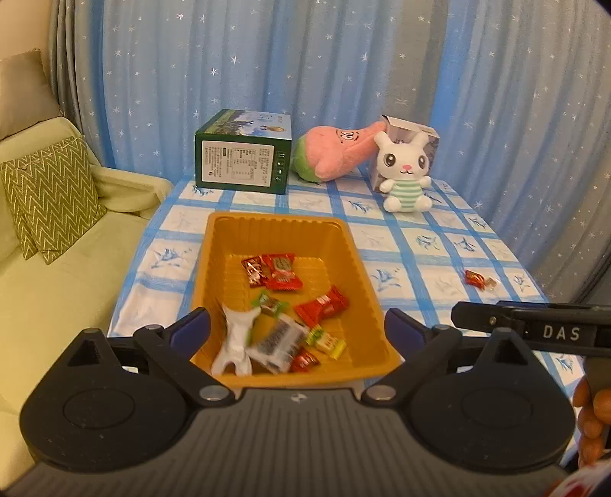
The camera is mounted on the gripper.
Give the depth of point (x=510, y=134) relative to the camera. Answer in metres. 0.713 metres
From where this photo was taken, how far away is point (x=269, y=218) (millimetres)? 436 millimetres
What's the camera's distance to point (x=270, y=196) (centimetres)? 61.3 centimetres
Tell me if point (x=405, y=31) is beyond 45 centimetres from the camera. yes
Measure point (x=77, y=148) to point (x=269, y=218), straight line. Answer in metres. 0.976 metres
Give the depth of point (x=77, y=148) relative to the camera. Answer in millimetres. 834 millimetres
